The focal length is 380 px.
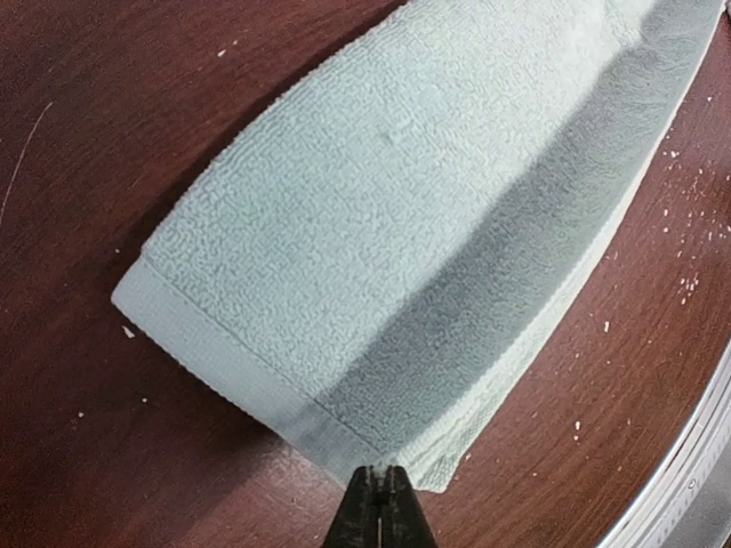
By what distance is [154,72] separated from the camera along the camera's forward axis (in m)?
0.091

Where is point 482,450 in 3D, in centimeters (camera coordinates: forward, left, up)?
(14.4, -4.4, -6.7)

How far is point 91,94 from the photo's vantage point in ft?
0.278

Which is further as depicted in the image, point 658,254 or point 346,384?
point 658,254

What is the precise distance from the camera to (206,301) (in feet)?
0.337

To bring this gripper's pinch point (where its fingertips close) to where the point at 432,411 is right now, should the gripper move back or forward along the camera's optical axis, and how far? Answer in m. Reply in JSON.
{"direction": "forward", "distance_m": 0.034}

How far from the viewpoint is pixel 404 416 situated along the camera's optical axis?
124mm

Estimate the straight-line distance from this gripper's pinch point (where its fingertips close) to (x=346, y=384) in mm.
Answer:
34

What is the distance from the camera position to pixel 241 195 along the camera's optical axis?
0.340ft

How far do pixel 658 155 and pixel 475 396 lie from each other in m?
0.173

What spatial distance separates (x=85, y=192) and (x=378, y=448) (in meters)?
0.123

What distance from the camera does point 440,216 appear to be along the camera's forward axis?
123 mm

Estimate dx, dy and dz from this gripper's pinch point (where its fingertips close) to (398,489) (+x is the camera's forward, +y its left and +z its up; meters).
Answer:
(-0.014, -0.004, 0.007)

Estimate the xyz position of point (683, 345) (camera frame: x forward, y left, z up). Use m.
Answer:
(0.196, -0.204, -0.039)

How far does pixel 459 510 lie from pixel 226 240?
14.2cm

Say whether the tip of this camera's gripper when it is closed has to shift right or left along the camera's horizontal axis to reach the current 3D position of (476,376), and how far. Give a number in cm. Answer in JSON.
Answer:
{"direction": "right", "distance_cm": 3.5}

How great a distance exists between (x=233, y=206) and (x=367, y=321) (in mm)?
53

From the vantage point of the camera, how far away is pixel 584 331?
0.156 m

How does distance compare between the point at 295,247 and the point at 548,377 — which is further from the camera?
the point at 548,377

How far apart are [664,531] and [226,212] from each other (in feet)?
1.360

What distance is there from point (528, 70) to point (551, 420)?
151 mm

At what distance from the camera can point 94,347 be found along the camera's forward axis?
0.094 metres

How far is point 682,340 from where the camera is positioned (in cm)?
19.4

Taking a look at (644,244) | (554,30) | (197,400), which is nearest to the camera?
(197,400)

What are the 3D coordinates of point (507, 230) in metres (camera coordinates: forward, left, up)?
(0.131, -0.047, 0.020)

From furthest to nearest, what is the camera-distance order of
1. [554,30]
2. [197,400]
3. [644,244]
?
[644,244] > [554,30] > [197,400]
